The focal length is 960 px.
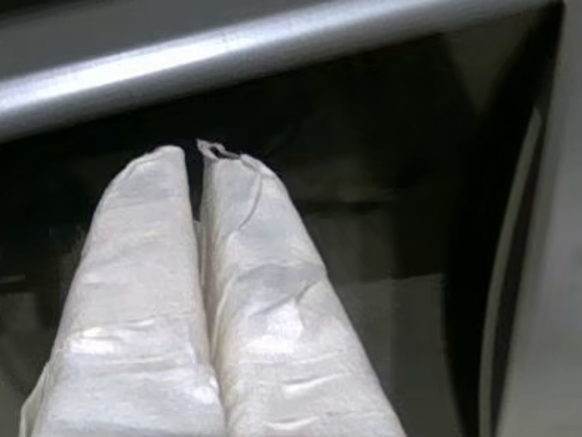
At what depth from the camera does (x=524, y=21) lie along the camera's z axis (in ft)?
0.616

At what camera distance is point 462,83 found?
7.64 inches

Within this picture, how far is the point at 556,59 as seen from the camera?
0.193 metres

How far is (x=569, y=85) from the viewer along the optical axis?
7.78 inches
